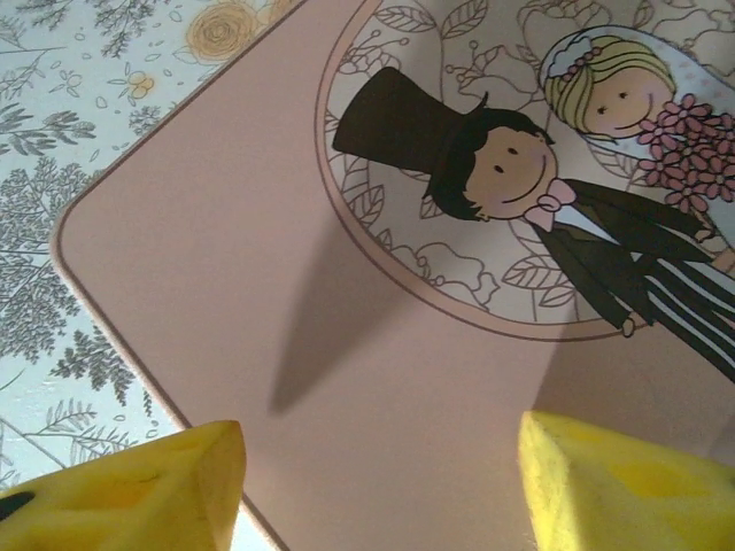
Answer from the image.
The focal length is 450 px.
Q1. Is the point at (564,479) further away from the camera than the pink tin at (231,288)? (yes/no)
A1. No

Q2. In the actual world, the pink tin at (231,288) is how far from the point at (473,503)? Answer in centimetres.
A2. 7.3 centimetres

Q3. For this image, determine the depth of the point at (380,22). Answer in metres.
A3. 0.127 metres

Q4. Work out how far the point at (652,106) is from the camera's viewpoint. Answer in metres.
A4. 0.110 metres

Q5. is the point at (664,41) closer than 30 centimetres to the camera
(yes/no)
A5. Yes

